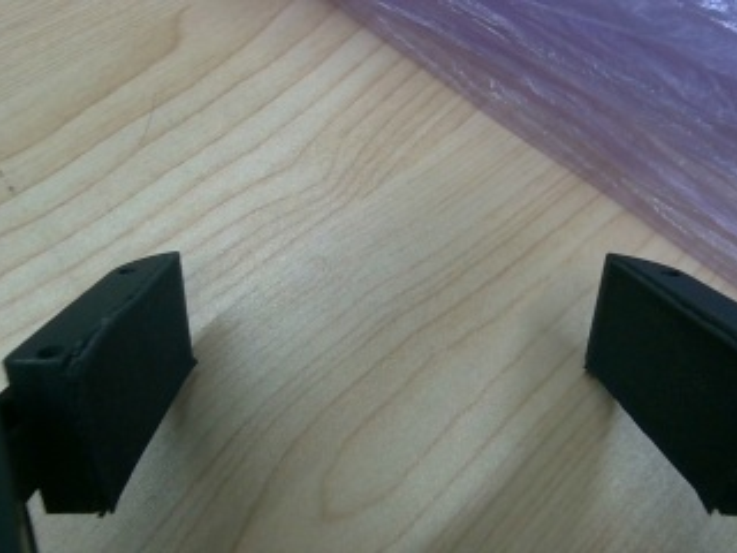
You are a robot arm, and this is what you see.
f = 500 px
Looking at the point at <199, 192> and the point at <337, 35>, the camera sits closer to the point at <199, 192>.
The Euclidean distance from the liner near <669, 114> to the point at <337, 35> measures 9cm.
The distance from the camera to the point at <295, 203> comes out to 12cm.
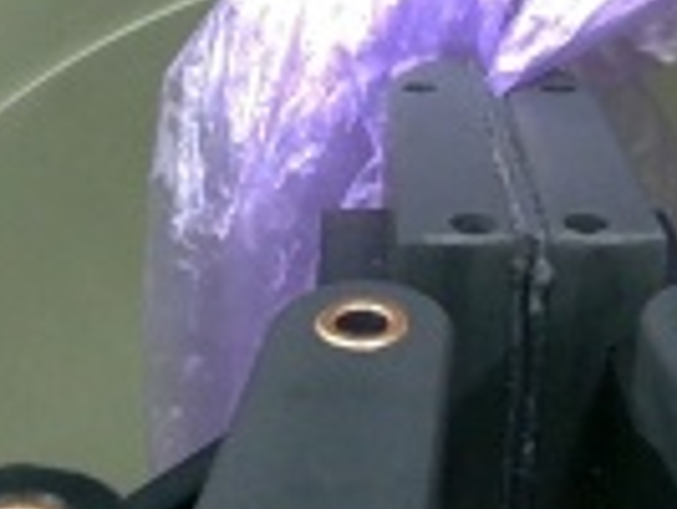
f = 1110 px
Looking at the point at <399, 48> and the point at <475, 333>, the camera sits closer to the point at <475, 333>.
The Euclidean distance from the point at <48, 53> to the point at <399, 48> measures 11cm.
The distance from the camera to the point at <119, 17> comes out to 21cm.
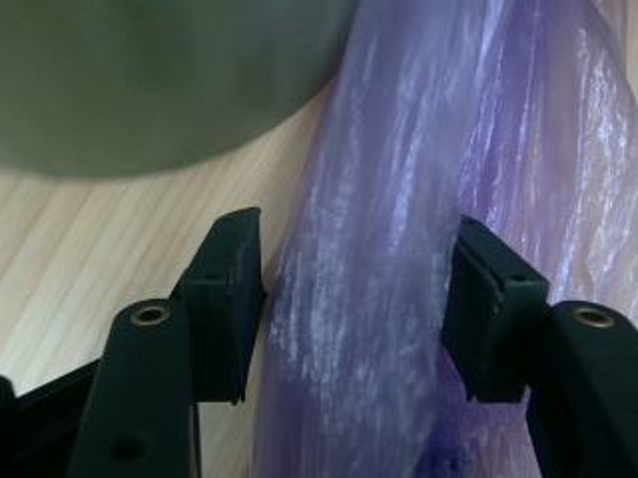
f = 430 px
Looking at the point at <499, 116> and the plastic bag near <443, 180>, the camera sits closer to the plastic bag near <443, 180>.
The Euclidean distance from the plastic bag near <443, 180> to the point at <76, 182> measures 10cm.
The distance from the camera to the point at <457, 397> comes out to 9cm.
